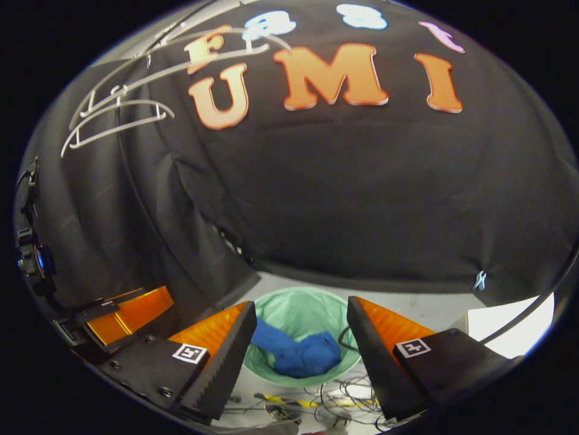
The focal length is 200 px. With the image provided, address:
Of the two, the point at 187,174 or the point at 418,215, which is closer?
the point at 418,215

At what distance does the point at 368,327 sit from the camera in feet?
0.307

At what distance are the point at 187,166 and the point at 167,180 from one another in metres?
0.130

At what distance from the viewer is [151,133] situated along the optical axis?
0.686m

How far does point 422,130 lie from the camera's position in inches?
19.50

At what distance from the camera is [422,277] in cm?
77.4

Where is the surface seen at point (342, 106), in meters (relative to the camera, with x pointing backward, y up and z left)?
(-0.531, 0.422, -0.172)

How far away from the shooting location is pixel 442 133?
470 millimetres

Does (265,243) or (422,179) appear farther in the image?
(265,243)

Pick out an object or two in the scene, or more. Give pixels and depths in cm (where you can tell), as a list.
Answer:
- grey floor (427, 302): 73.2 cm
- hamper (303, 305): 55.7 cm
- hanger (113, 124)

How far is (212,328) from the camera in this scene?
0.320 feet

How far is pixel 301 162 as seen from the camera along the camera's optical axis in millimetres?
690

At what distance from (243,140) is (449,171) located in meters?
0.819

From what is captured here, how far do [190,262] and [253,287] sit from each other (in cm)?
37.8

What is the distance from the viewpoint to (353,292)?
2.984ft

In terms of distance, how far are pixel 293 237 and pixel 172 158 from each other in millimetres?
770

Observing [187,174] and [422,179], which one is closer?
[422,179]

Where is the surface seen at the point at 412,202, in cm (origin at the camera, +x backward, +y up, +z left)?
(-62.5, 6.9, -46.6)
